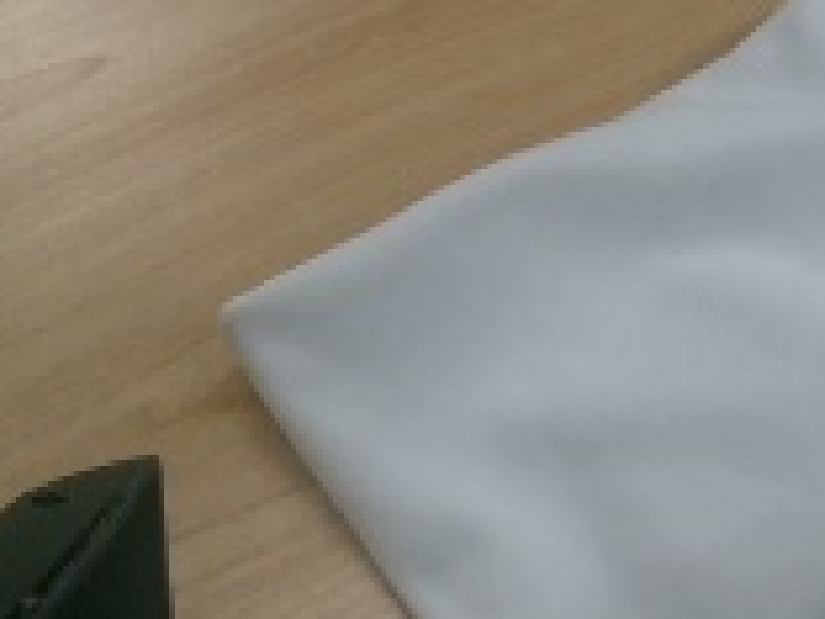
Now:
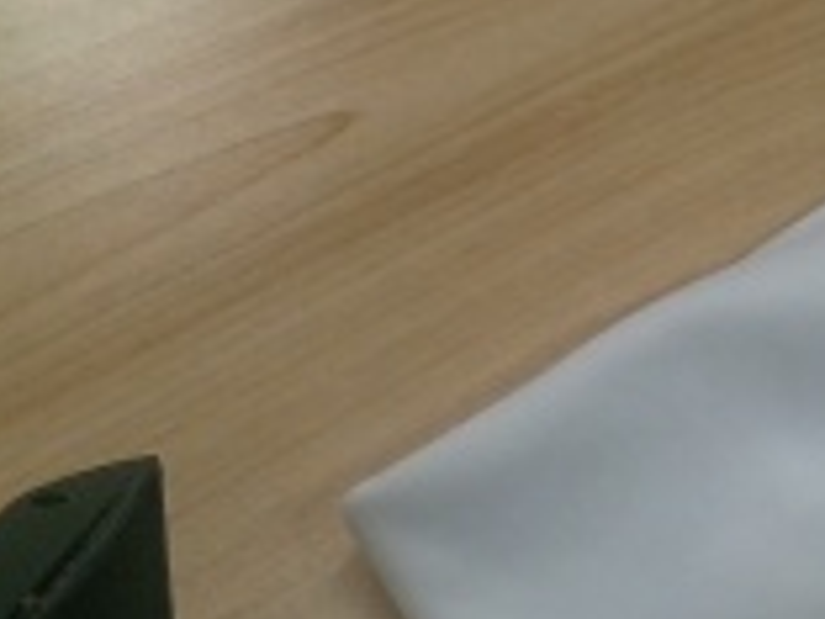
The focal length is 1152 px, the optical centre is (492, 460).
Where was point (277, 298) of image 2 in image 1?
[24, 213]
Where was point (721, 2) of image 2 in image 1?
out of view
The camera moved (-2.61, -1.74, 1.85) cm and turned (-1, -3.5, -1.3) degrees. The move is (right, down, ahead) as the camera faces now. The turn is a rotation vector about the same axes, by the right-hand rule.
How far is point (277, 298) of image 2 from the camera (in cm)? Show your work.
In image 1: (24, 213)
Lens distortion: small
With the camera's turn undone = (24, 213) rotated by (1, 3.5, 1.3) degrees = (108, 188)
Disparity in x = 108 - 277 = -169 px
Pixels from centre = 108 - 492 = -384 px
Depth = (focal length × move right - pixels from centre × move ahead) / disparity = (1152 × (-2.61) - (-384) × 1.85) / (-169) = (-3006.72 - (-710.4)) / (-169) = -2296.32 / (-169) = 13.6 cm
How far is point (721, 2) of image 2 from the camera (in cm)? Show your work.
In image 1: out of view, so can't triangulate
Estimated depth ≈ 16.4 cm
